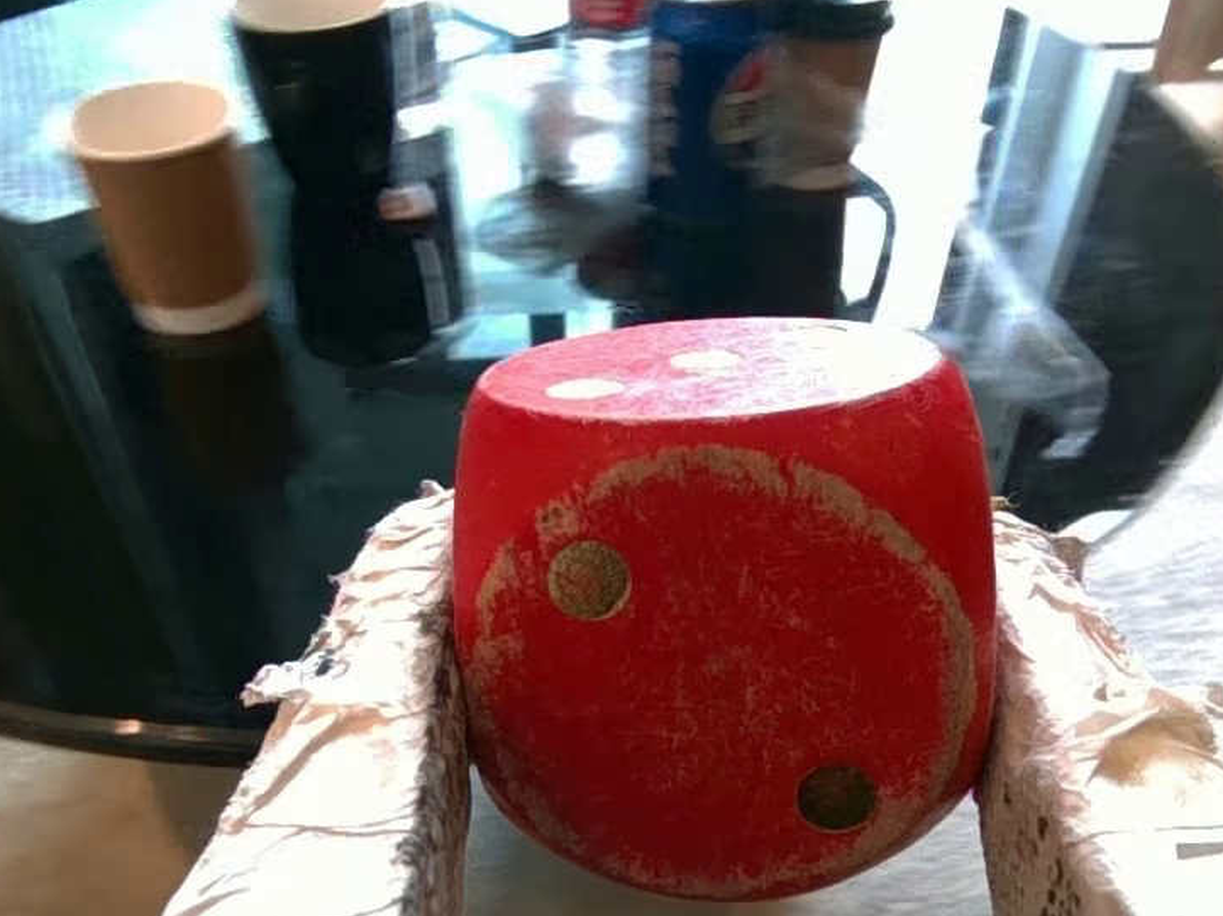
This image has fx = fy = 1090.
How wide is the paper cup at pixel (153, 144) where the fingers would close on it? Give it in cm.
6.5
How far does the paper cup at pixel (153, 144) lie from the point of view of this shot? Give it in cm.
44.9
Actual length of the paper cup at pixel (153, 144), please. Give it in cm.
11.0
